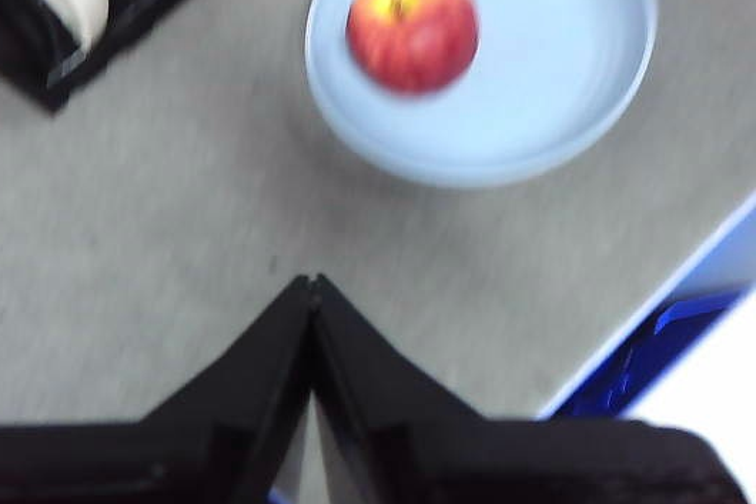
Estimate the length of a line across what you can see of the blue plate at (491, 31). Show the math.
Physical size ≈ 20.0 cm
Edges: (307, 31), (655, 31)
Size in the image = 655 - 307 = 348 px
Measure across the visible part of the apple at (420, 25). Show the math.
Physical size ≈ 7.6 cm
Edges: (351, 48), (473, 8)
Size in the image = sqrt((473 - 351)^2 + (48 - 8)^2) = 128 px
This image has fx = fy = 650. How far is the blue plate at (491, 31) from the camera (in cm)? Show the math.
Distance from the camera = focal length * physical size / size in the image = 650 * 20.0 / 348 = 37.4 cm
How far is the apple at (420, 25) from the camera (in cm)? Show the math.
Distance from the camera = focal length * physical size / size in the image = 650 * 7.6 / 128 = 38.6 cm
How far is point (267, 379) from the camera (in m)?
0.089
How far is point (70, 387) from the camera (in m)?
0.389
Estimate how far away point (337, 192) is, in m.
0.392
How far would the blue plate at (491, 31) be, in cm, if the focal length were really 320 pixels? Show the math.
Distance from the camera = focal length * physical size / size in the image = 320 * 20.0 / 348 = 18.4 cm
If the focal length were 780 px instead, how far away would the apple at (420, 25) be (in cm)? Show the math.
Distance from the camera = focal length * physical size / size in the image = 780 * 7.6 / 128 = 46.3 cm
